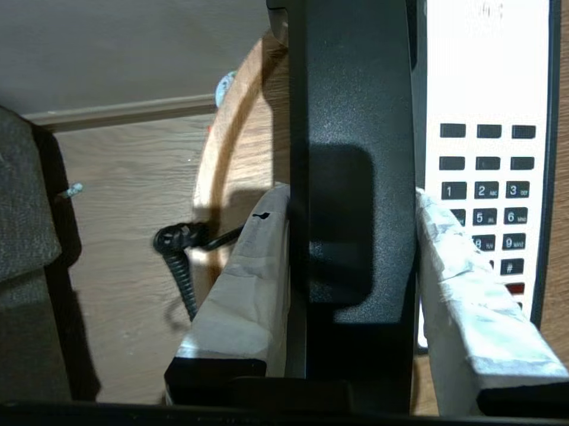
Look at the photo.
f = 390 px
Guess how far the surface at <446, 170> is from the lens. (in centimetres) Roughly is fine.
20 centimeters
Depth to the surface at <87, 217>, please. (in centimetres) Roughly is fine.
80 centimeters
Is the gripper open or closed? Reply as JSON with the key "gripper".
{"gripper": "open"}
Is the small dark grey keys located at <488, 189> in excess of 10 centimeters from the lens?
Yes
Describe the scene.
A gripper with two pale, wrapped-looking fingers is positioned around the black handset of a desk phone with a white face and dark keys. The phone sits on a wooden surface with a curved edge, and a coiled black cord hangs beside it. Below are a wood-look floor and part of a dark grey object at the left.
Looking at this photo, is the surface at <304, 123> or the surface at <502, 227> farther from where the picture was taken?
The surface at <502, 227>
